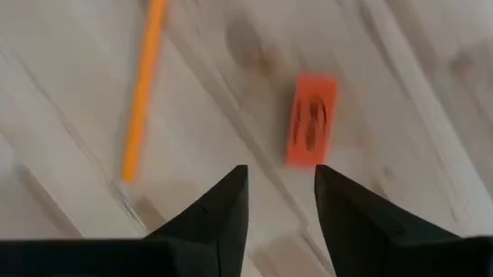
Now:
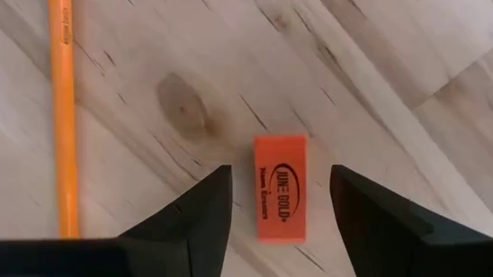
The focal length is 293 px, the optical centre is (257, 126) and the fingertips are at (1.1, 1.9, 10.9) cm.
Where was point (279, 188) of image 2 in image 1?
[310, 120]
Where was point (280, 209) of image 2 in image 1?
[307, 137]
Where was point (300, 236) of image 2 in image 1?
[319, 162]
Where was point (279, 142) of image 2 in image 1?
[316, 83]
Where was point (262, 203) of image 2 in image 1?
[294, 131]
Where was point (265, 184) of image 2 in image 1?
[299, 116]
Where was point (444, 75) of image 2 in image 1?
[457, 47]
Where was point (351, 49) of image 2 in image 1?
[386, 15]
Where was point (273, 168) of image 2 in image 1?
[307, 103]
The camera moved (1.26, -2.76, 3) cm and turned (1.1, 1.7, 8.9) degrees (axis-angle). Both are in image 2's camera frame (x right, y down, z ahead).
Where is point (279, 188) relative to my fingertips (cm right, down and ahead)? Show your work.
Same point in image 1: (310, 120)
Lens distortion: small
With the camera's turn undone = (310, 120) rotated by (-1.1, -1.7, -8.9) degrees = (300, 118)
Parallax in y = 118 − 188 = -70 px
Pixels from centre = 118 − 126 = -8 px
Depth = (focal length × move down − pixels from centre × move ahead) ÷ parallax = (293 × (-2.76) − (-8) × 3) ÷ (-70) = (-808.68 − (-24)) ÷ (-70) = -784.68 ÷ (-70) = 11.2 cm
Right of the camera = (x − centre x) × depth ÷ focal length = (279 − 257) × 11.2 ÷ 293 = 0.8 cm
Down from the camera = (y − centre y) × depth ÷ focal length = (188 − 126) × 11.2 ÷ 293 = 2.4 cm
Offset = (right, down, depth) − fingertips = (0.8, 2.4, 11.2) − (1.1, 1.9, 10.9) = (-0.3, 0.5, 0.3) cm
Between the fingers? yes
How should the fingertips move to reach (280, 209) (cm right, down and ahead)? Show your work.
Same point in image 1: (307, 137)
Lens distortion: small
With the camera's turn undone = (307, 137) rotated by (-1.1, -1.7, -8.9) degrees = (300, 135)
Parallax in y = 135 − 209 = -74 px
Pixels from centre = 135 − 126 = 9 px
Depth = (focal length × move down − pixels from centre × move ahead) ÷ parallax = (293 × (-2.76) − 9 × 3) ÷ (-74) = (-808.68 − 27) ÷ (-74) = -835.68 ÷ (-74) = 11.3 cm
Right of the camera = (x − centre x) × depth ÷ focal length = (280 − 257) × 11.3 ÷ 293 = 0.9 cm
Down from the camera = (y − centre y) × depth ÷ focal length = (209 − 126) × 11.3 ÷ 293 = 3.2 cm
Offset = (right, down, depth) − fingertips = (0.9, 3.2, 11.3) − (1.1, 1.9, 10.9) = (-0.2, 1.3, 0.4) cm
Between the fingers? maybe
